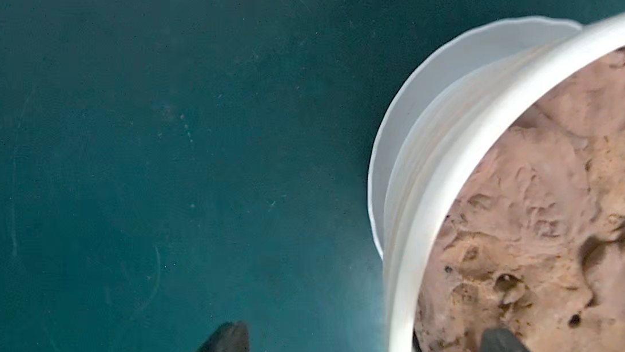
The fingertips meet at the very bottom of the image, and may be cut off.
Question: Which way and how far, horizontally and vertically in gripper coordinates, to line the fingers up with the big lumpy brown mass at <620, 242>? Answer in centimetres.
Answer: Right by 10.9 cm, then down by 2.6 cm.

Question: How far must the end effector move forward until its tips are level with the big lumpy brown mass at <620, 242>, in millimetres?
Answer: 65 mm.

